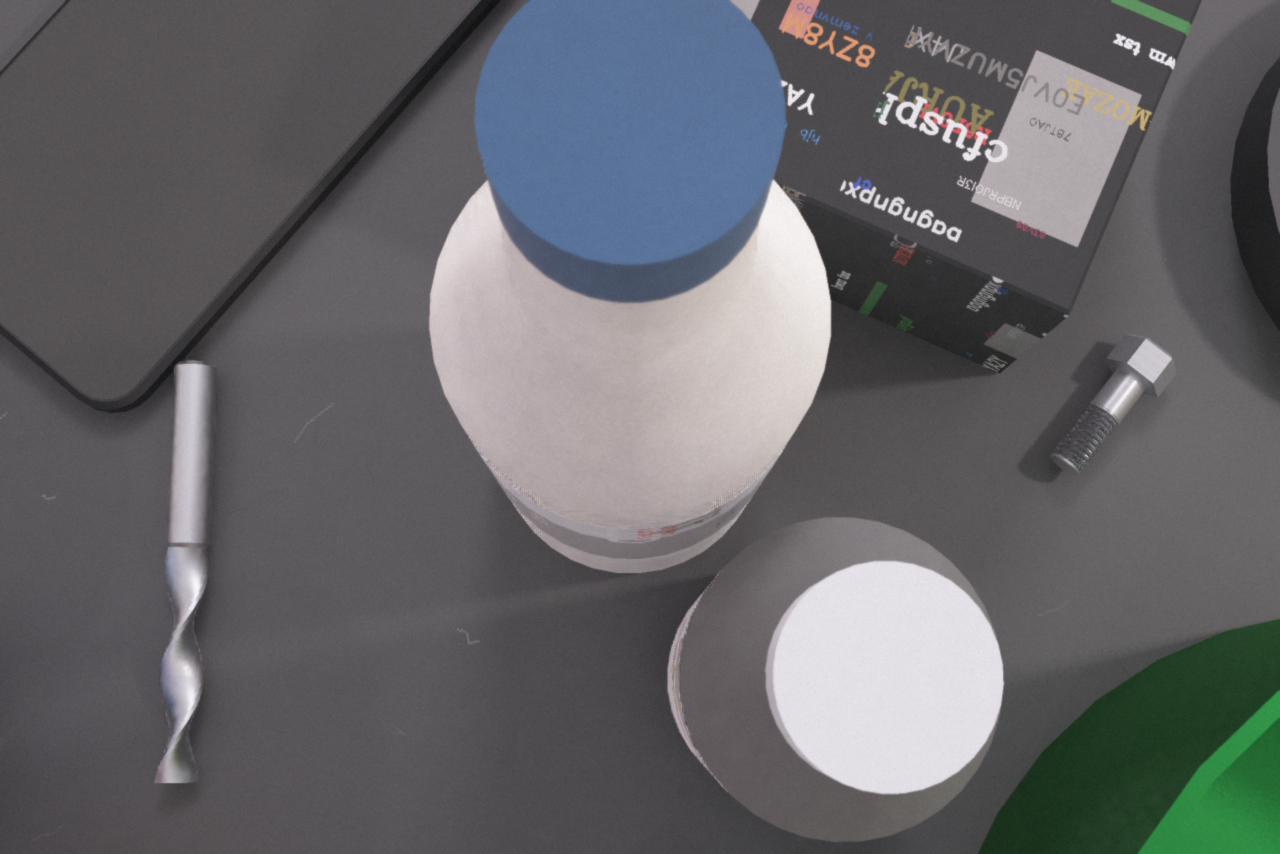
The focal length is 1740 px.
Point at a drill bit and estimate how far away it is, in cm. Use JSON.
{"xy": [187, 557], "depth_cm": 38.5}
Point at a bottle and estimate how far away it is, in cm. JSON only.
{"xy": [630, 278], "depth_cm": 17.1}
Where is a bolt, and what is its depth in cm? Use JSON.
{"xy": [1115, 398], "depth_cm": 38.8}
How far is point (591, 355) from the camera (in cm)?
21.2
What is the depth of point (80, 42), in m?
0.401
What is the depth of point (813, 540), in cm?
26.9
